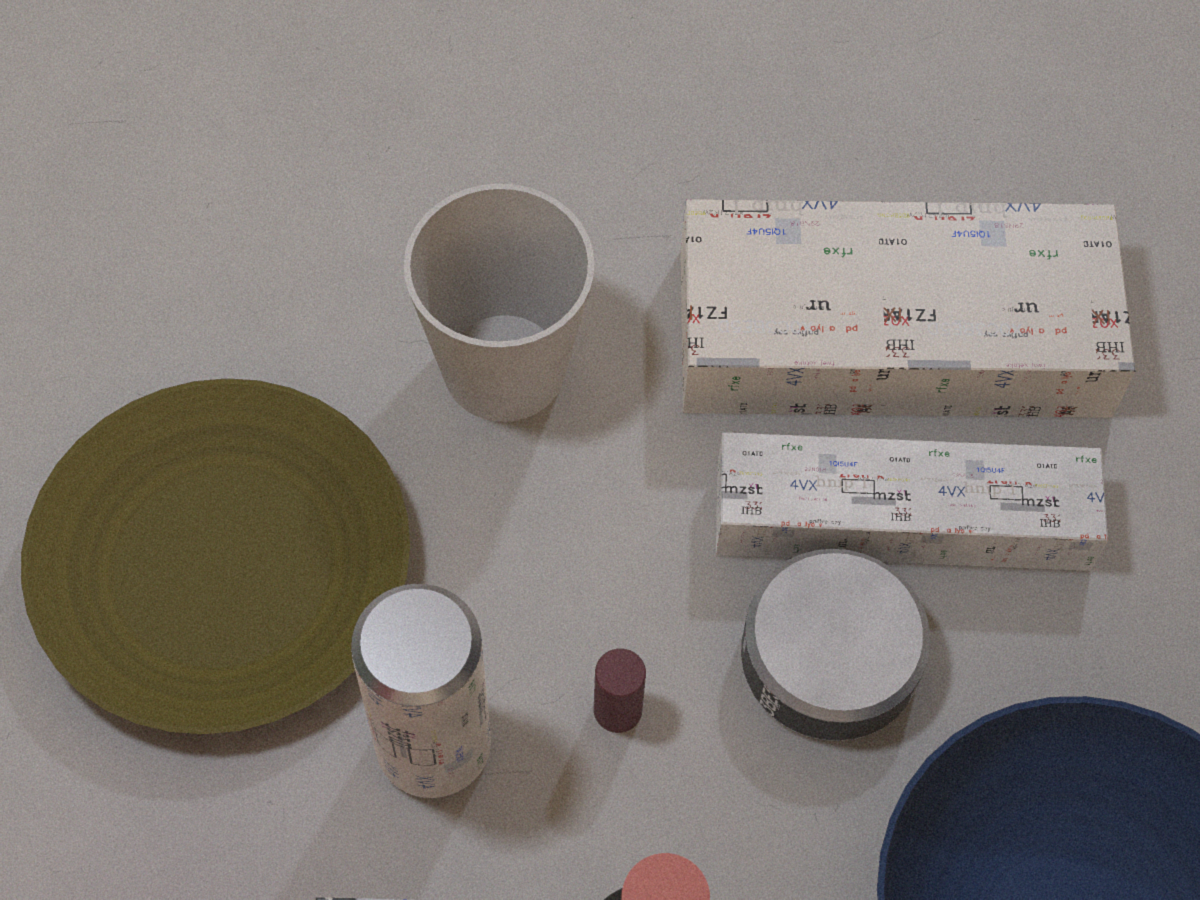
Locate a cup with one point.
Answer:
(500, 293)

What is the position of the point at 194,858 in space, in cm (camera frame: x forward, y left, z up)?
(96.6, 18.2, -18.4)

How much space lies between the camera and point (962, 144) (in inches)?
45.02

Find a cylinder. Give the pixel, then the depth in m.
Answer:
(619, 690), 0.951 m

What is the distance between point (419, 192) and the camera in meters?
1.12

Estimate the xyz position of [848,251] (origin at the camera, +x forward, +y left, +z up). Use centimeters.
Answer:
(105.5, -12.2, 9.8)

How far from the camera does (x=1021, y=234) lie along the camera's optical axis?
3.479ft

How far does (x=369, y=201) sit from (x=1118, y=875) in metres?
0.50

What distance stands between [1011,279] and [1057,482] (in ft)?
0.35

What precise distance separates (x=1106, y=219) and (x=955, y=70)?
147 mm

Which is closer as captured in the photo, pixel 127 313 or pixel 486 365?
pixel 486 365

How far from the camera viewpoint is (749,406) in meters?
1.06

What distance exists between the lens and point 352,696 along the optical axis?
1.00 m

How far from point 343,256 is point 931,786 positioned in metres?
0.41

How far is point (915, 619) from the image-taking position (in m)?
0.98

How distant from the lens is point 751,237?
1057 mm

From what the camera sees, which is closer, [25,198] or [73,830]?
[73,830]

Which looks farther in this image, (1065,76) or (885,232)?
(1065,76)

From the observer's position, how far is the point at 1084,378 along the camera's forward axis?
1.03m
